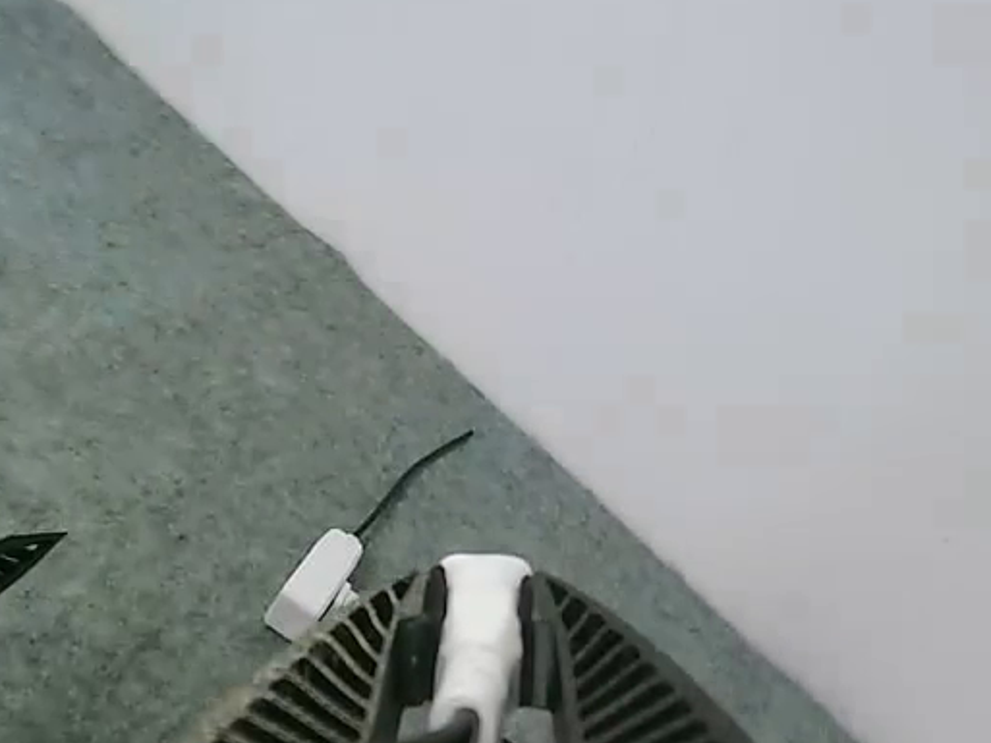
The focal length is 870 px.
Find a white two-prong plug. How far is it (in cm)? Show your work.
Location: (480, 639)
Endpoints: (438, 658), (521, 664)
Size in pixels = sqrt((521 - 438)**2 + (664 - 658)**2) = 83 px
True size ~ 1.1 cm
Distance = focal length * true size / size in pixels = 870 * 1.1 / 83 = 11.5 cm
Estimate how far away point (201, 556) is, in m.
0.399
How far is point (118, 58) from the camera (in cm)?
59.7
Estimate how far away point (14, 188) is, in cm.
48.1
